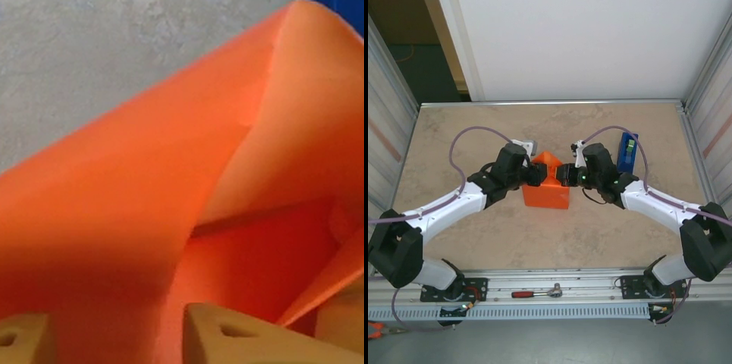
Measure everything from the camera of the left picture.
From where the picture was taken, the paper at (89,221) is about 83mm away.
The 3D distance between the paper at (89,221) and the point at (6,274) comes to 18mm.
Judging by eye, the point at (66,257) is 87mm from the camera.
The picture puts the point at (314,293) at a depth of 116mm.
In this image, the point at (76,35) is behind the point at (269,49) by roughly 224mm.
